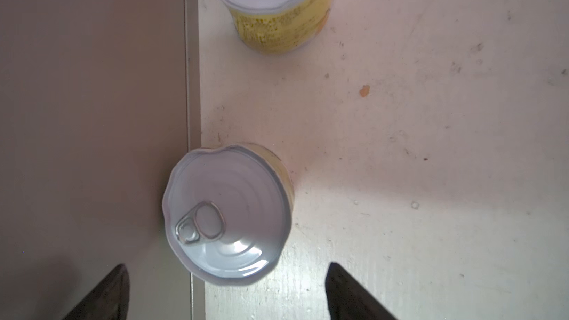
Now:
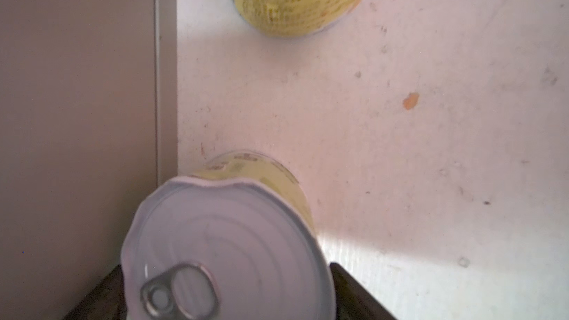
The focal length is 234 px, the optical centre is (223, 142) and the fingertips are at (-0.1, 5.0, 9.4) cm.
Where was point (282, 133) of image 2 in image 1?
[277, 120]
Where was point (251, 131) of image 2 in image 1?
[254, 121]
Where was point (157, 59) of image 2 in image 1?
[186, 74]
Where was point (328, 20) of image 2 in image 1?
[301, 40]
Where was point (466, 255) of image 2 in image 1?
[416, 199]
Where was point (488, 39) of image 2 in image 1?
[411, 45]
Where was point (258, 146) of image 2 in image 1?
[259, 131]
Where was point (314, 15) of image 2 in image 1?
[289, 37]
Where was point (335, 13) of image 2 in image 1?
[305, 35]
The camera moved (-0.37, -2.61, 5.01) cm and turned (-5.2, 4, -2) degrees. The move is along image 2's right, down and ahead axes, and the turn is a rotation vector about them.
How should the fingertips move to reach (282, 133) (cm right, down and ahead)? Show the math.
In image 1: (277, 120)
Lens distortion: small
Corrected for the turn = (277, 120) rotated by (5.2, -4, 2) degrees = (262, 100)
Disparity in y = 100 - 133 = -33 px
Pixels from centre = 100 - 142 = -42 px
Depth = (focal length × move down - pixels from centre × move ahead) / disparity = (234 × (-2.61) - (-42) × 5.01) / (-33) = (-610.74 - (-210.42)) / (-33) = -400.32 / (-33) = 12.1 cm
Right of the camera = (x - centre x) × depth / focal length = (282 - 223) × 12.1 / 234 = 3.1 cm
Down from the camera = (y - centre y) × depth / focal length = (133 - 142) × 12.1 / 234 = -0.5 cm
From the fingertips = (right, down, depth) - fingertips = (3.1, -0.5, 12.1) - (-0.1, 5.0, 9.4) = (3.2, -5.5, 2.7) cm
Is that point where the fingertips would close? no
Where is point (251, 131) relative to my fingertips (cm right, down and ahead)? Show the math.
In image 1: (254, 121)
Lens distortion: small
Corrected for the turn = (254, 121) rotated by (5.2, -4, 2) degrees = (239, 100)
Disparity in y = 100 - 131 = -31 px
Pixels from centre = 100 - 142 = -42 px
Depth = (focal length × move down - pixels from centre × move ahead) / disparity = (234 × (-2.61) - (-42) × 5.01) / (-31) = (-610.74 - (-210.42)) / (-31) = -400.32 / (-31) = 12.9 cm
Right of the camera = (x - centre x) × depth / focal length = (251 - 223) × 12.9 / 234 = 1.5 cm
Down from the camera = (y - centre y) × depth / focal length = (131 - 142) × 12.9 / 234 = -0.6 cm
From the fingertips = (right, down, depth) - fingertips = (1.5, -0.6, 12.9) - (-0.1, 5.0, 9.4) = (1.6, -5.6, 3.5) cm
Is that point where the fingertips would close? no
